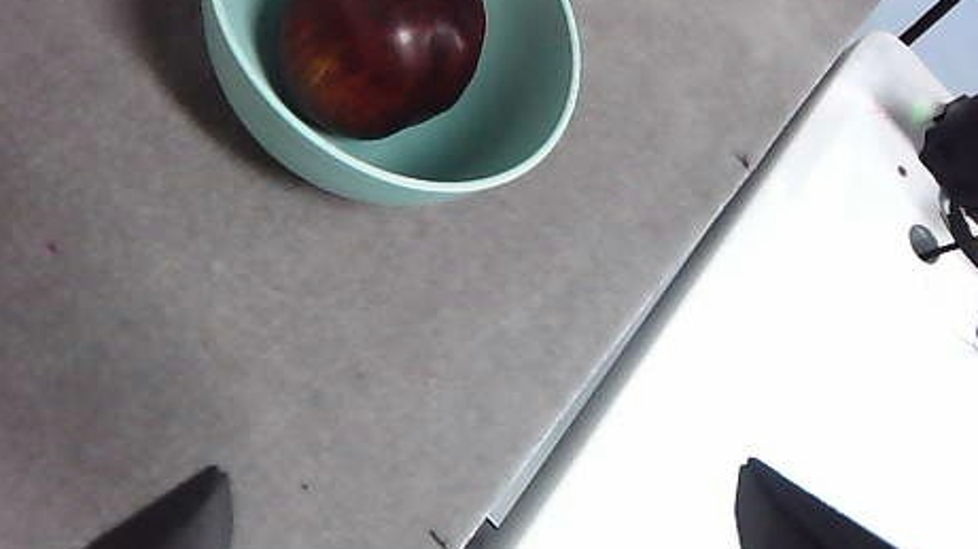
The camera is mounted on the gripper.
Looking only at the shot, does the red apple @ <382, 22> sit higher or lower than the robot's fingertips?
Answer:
The red apple @ <382, 22> is higher in the shot.
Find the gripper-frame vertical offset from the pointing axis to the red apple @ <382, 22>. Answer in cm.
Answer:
The gripper's vertical error to the red apple @ <382, 22>, expressed in its own frame, is 3.8 cm up.
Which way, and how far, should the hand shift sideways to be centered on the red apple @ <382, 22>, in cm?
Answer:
Roughly 3.1 cm left for the red apple @ <382, 22>.
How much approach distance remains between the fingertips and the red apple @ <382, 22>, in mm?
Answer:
Estimated 178 mm.
